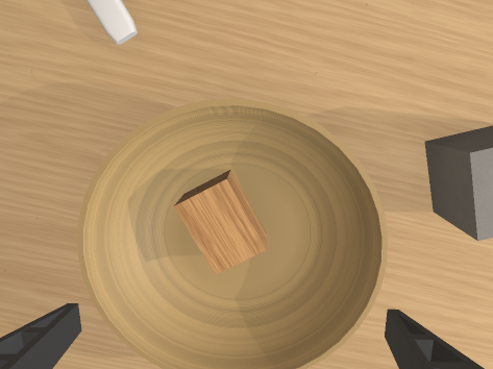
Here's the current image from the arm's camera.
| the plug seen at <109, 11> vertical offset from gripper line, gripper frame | Up 10.5 cm |
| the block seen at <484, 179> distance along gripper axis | 6.7 cm |
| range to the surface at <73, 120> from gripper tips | 15.3 cm |
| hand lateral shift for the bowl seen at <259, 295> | Right 0.4 cm |
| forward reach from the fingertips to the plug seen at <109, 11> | 9.8 cm |
